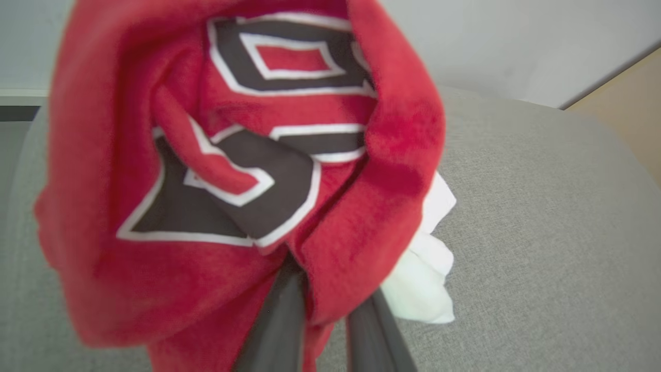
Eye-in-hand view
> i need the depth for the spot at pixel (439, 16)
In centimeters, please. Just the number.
40.1
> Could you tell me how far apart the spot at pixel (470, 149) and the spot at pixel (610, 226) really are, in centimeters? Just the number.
16.6
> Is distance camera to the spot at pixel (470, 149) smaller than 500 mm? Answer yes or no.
yes
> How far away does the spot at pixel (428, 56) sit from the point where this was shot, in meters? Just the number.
0.460
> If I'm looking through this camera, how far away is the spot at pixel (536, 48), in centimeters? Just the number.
47.5
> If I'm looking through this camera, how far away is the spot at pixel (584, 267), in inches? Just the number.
8.1
